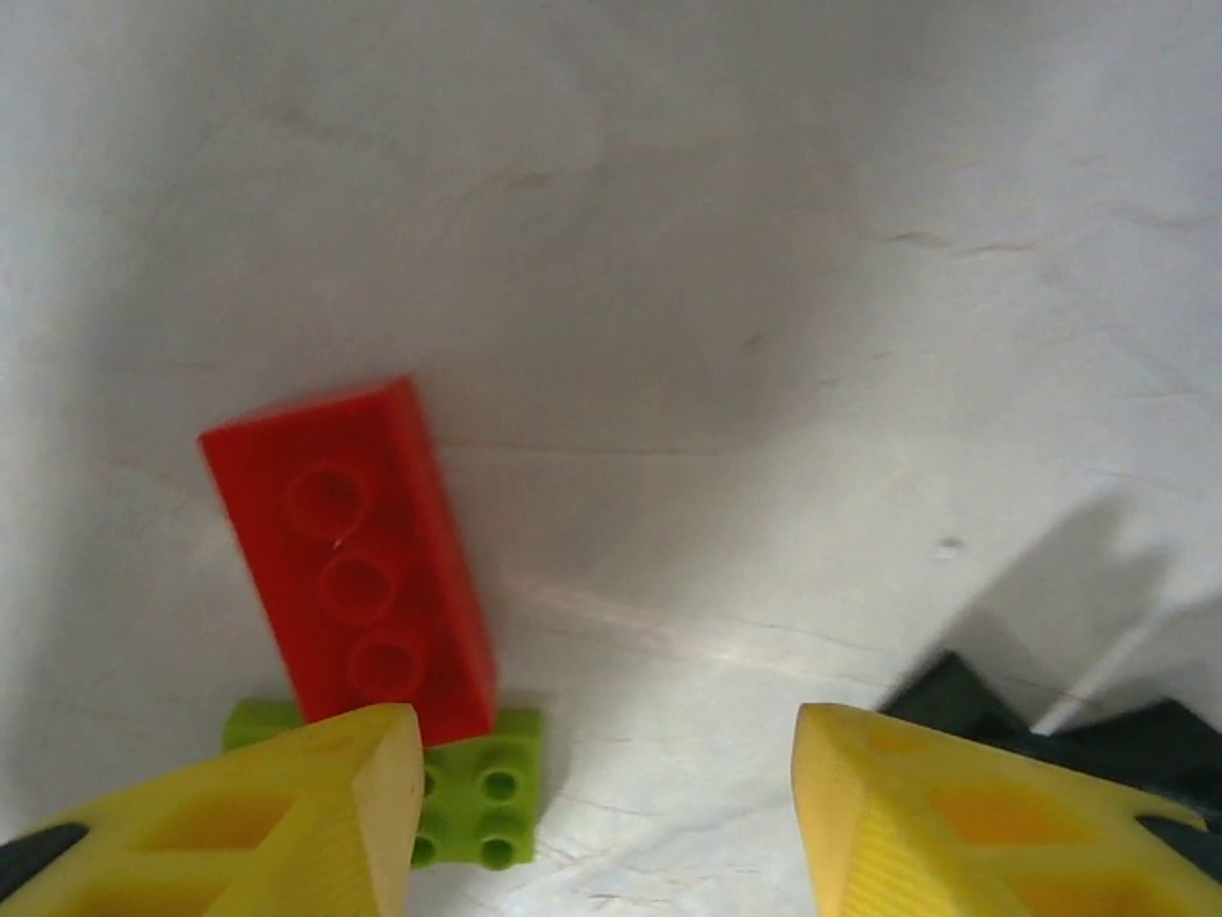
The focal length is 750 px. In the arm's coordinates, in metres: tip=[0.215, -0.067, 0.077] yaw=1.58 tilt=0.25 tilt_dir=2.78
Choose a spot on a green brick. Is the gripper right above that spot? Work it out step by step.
Green brick: at (482, 782)
Spot straight below the gripper: (575, 569)
Offset right in the image ≈ -0.020 m
Offset up in the image ≈ -0.042 m
Image right, in the arm's axes = (cos(yaw), sin(yaw)) = (cos(1.58), sin(1.58)) = (-0.009, 1.000)
Image up, in the arm's axes = (-sin(yaw), cos(yaw)) = (-1.000, -0.009)
Move = offset right × image right + offset up × image up = -0.020 × (-0.009, 1.000) + (-0.042) × (-1.000, -0.009) = (0.042, -0.020) m
Target = tip + move = (0.215, -0.067) + (0.042, -0.020) = (0.257, -0.087) m
Length of the move = √(0.042² + (-0.020)²) = 0.047 m
Lined up (within 0.02 m)? 0.047 ≥ 0.02, so no
